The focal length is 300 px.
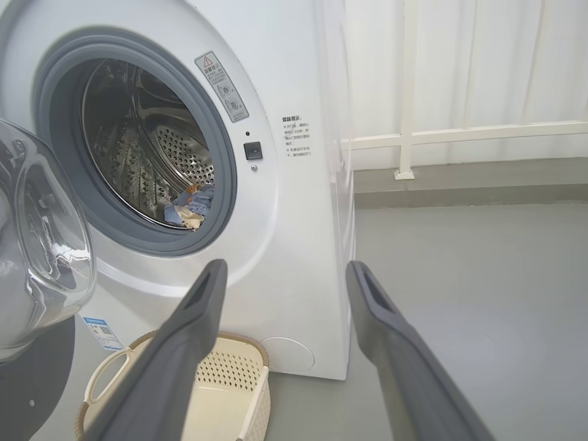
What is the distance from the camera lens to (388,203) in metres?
1.08

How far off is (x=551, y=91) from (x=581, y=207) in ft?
1.20

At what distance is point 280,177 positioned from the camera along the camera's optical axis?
0.36m

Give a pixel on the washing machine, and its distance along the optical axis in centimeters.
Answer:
(284, 244), 41.2 centimeters

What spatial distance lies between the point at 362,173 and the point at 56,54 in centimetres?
101.3

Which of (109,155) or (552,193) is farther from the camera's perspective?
(552,193)

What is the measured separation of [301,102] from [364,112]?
0.82 metres

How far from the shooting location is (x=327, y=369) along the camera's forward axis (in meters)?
0.53

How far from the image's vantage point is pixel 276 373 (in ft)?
1.92

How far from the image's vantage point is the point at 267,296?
46.7 centimetres

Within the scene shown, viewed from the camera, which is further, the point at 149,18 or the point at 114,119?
the point at 114,119

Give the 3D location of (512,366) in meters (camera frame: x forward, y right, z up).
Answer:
(0.537, 0.388, -0.260)

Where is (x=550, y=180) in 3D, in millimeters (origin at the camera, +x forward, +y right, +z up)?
(953, 804, 126)

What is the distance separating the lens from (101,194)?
51.5cm

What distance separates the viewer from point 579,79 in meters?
0.89

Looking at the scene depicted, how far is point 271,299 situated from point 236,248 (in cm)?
9.7

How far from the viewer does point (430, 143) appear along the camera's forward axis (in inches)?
43.97

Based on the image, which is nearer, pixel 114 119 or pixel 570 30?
pixel 114 119
